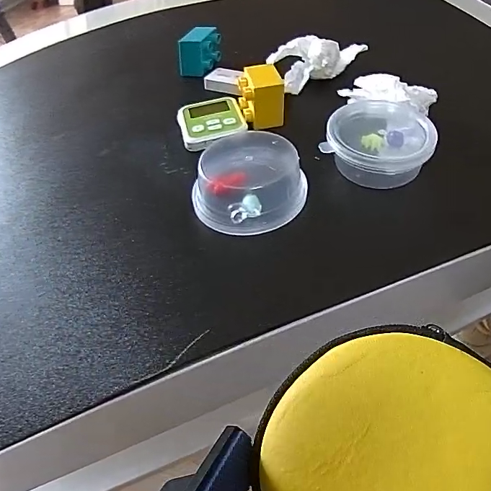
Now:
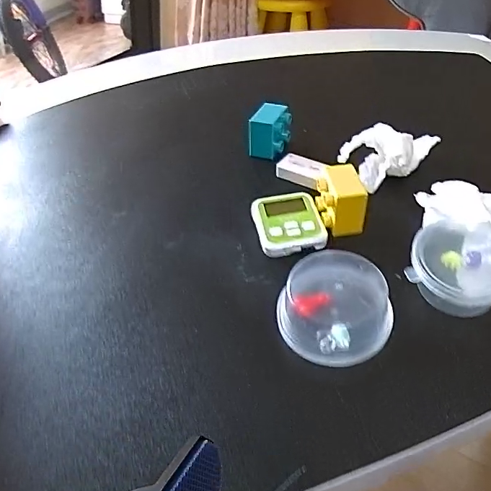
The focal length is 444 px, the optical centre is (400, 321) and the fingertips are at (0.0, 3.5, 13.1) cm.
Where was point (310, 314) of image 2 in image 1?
[222, 190]
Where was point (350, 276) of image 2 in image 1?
[262, 151]
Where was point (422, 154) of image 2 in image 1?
[348, 59]
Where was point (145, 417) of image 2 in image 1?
[61, 301]
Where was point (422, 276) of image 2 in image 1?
[336, 148]
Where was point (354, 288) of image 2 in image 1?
[265, 159]
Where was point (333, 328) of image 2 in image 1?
[244, 199]
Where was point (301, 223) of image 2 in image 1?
[222, 119]
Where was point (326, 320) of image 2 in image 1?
[238, 193]
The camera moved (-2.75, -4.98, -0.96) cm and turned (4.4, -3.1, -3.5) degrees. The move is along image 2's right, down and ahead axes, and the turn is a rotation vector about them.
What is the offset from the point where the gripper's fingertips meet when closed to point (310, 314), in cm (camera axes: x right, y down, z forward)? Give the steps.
In image 1: (222, 190)
Lens distortion: too large to triangulate
Depth ≈ 21.6 cm
Right of the camera = (x - centre x) * depth / focal length = (310 - 400) * 21.6 / 444 = -4.4 cm
Down from the camera = (y - centre y) * depth / focal length = (314 - 321) * 21.6 / 444 = -0.3 cm
From the fingertips = (right, down, depth) - fingertips = (-4.4, -0.3, 21.6) - (0.0, 3.5, 13.1) = (-4.4, -3.8, 8.5) cm
Between the fingers? no
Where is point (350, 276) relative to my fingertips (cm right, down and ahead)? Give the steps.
In image 1: (262, 151)
Lens distortion: too large to triangulate
Depth ≈ 23.0 cm
Right of the camera = (x - centre x) * depth / focal length = (350 - 400) * 23.0 / 444 = -2.6 cm
Down from the camera = (y - centre y) * depth / focal length = (276 - 321) * 23.0 / 444 = -2.3 cm
From the fingertips = (right, down, depth) - fingertips = (-2.6, -2.3, 23.0) - (0.0, 3.5, 13.1) = (-2.6, -5.8, 9.9) cm
Between the fingers? no
